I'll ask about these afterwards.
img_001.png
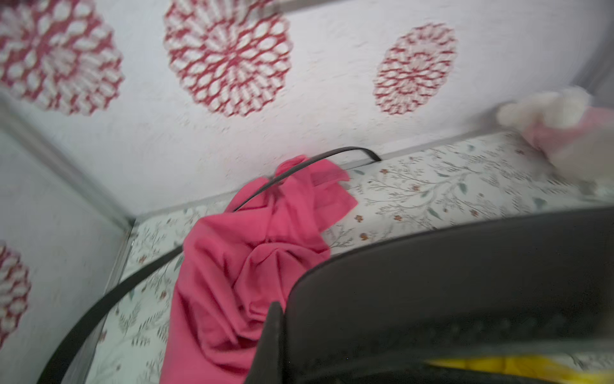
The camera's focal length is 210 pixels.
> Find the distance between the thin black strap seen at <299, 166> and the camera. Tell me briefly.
Estimated at 46.3 cm.
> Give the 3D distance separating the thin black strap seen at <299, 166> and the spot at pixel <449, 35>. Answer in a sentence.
The distance is about 36.3 cm.
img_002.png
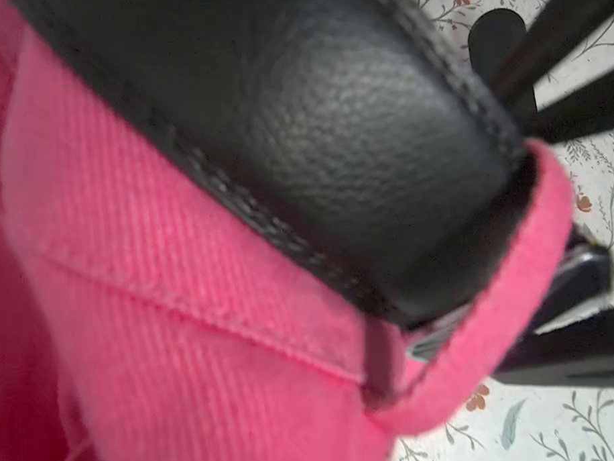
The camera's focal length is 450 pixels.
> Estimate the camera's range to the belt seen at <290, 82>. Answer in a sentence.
Its depth is about 5.2 cm.
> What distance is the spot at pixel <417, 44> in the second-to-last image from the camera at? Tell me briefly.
Estimated at 40.5 cm.
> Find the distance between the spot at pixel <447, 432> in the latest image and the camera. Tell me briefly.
About 26.5 cm from the camera.
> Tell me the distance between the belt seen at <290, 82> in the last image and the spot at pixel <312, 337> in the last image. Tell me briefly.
About 3.0 cm.
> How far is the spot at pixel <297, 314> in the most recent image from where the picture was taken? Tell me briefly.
About 5.9 cm from the camera.
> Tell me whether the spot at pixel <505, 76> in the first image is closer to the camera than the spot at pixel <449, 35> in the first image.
No.
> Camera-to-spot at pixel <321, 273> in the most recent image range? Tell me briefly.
Approximately 6.0 cm.
